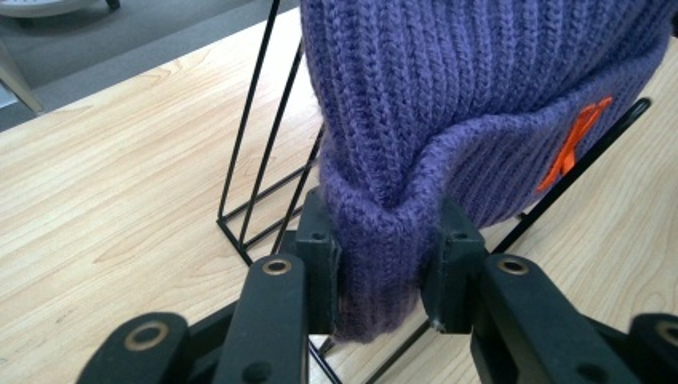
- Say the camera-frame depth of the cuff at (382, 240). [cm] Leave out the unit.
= 7.3
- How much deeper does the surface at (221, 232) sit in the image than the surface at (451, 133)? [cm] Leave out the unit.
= 19.0
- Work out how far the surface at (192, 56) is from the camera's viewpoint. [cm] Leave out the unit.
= 38.5
